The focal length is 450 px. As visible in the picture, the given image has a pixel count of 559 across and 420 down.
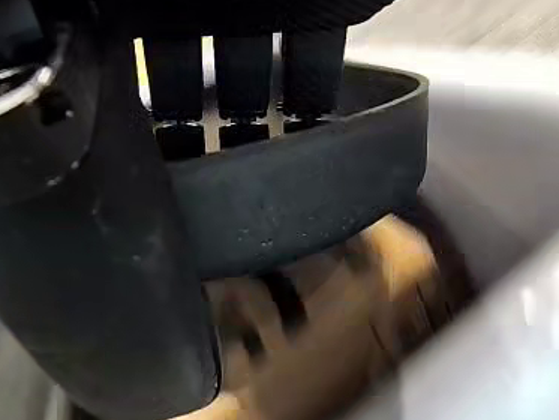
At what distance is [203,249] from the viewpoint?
7.7 cm

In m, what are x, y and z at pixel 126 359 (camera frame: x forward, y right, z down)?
(0.070, -0.024, 0.024)

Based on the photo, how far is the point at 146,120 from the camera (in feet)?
0.200

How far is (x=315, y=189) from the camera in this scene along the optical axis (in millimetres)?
83

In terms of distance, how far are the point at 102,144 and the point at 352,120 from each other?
0.049 m

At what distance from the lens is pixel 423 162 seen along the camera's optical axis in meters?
0.098

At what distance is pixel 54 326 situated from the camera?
0.063 metres

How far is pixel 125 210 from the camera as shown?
5.8cm

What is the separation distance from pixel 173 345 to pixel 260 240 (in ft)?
0.077

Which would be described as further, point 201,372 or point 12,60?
point 201,372

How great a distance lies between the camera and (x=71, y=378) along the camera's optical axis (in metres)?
0.070

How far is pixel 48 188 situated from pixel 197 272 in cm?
3.2

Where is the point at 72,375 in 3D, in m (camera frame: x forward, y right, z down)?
(0.070, -0.034, 0.027)

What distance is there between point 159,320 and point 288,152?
1.37 inches

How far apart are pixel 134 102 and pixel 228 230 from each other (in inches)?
1.14

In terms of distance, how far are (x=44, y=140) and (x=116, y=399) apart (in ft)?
0.160

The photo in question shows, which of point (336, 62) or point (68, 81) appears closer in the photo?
point (68, 81)

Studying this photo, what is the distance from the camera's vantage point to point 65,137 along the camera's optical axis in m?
0.049

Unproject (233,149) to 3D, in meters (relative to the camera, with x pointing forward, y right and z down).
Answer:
(0.074, -0.008, -0.010)

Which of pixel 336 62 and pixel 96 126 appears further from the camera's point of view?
pixel 336 62

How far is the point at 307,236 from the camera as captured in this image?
86 mm
